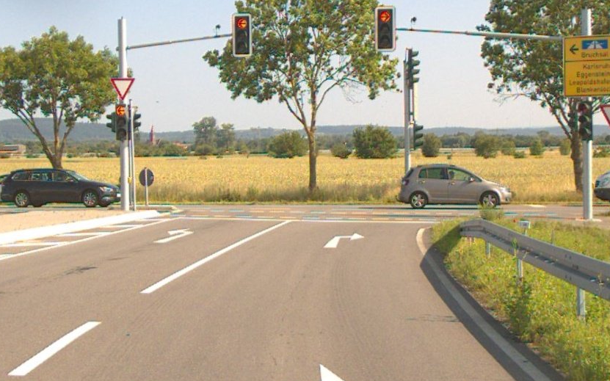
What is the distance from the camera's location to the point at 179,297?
46.4 feet

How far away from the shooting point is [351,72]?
6436cm

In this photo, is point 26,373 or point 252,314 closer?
point 26,373

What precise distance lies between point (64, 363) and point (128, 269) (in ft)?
29.4

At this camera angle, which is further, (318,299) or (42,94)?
(42,94)

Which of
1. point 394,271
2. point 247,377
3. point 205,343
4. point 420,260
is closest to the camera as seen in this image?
point 247,377

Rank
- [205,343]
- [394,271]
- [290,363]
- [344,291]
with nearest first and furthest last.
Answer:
[290,363], [205,343], [344,291], [394,271]

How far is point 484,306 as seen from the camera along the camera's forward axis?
13.9 m

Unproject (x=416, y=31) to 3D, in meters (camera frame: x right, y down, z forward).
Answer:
(3.46, -4.72, 36.96)

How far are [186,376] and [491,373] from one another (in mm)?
2319

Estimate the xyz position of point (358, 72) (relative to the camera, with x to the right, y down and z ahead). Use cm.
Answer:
(290, -613, 6462)

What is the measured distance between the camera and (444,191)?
43976 millimetres

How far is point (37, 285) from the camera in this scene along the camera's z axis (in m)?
15.2

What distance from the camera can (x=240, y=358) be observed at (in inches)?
374

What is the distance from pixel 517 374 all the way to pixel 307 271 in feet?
30.2

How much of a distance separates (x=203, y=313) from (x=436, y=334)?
8.71 ft

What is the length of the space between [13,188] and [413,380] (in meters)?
38.6

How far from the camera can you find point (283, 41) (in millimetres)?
62628

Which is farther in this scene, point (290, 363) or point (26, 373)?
point (290, 363)

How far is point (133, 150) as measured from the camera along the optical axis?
36.0 m

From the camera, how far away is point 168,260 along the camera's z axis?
19.7m

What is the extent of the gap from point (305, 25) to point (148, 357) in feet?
189

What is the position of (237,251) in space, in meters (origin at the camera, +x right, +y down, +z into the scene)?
(-1.26, 1.09, 22.13)
